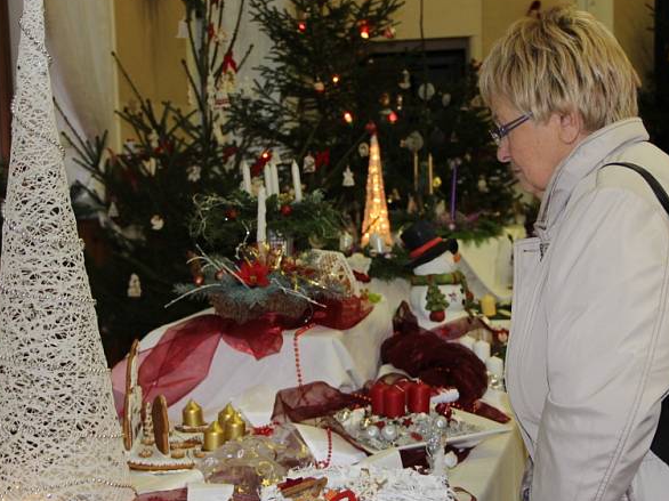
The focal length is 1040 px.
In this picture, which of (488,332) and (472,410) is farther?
(488,332)

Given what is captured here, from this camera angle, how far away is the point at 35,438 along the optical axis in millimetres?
1785

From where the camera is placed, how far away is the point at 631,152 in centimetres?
150

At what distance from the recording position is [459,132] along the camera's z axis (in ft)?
22.6

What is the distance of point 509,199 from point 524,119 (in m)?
5.34

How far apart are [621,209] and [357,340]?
1.64 m

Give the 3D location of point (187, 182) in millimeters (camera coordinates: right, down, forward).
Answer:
(-608, -284, 4349)

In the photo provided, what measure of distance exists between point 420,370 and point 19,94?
1472 millimetres

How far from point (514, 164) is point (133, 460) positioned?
3.60ft

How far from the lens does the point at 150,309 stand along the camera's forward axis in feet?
15.1

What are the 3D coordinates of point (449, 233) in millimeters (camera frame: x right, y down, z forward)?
(570, -85, 5158)

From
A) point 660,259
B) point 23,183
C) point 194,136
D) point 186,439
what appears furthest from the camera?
point 194,136

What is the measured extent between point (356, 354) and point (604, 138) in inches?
59.8

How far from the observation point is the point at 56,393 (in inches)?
70.5

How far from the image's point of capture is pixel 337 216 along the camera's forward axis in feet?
10.6

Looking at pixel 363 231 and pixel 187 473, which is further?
pixel 363 231

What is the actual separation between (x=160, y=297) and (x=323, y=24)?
2.56m

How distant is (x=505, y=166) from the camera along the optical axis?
7.04m

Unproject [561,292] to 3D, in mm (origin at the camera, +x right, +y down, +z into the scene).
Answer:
(307, 57, 1402)

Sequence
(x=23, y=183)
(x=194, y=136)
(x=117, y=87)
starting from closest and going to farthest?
1. (x=23, y=183)
2. (x=194, y=136)
3. (x=117, y=87)

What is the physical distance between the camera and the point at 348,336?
113 inches

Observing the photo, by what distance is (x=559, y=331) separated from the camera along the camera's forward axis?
1388 mm
